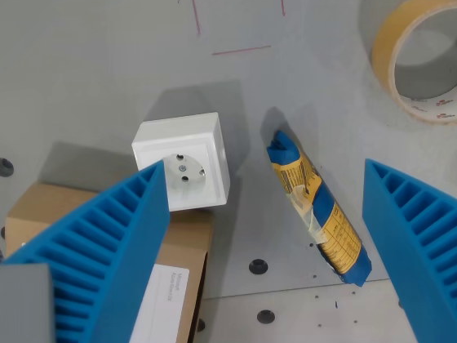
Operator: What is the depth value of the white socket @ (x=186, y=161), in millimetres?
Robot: 379 mm.
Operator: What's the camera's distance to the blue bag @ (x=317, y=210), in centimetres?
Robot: 40.5 cm.
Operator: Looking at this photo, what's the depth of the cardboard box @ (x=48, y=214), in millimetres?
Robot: 383 mm.
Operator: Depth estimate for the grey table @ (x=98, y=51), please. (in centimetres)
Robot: 37.5 cm.
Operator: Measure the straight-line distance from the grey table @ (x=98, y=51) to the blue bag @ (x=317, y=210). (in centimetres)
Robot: 21.1 cm.
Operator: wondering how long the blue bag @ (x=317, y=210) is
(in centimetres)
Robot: 15.1 cm.
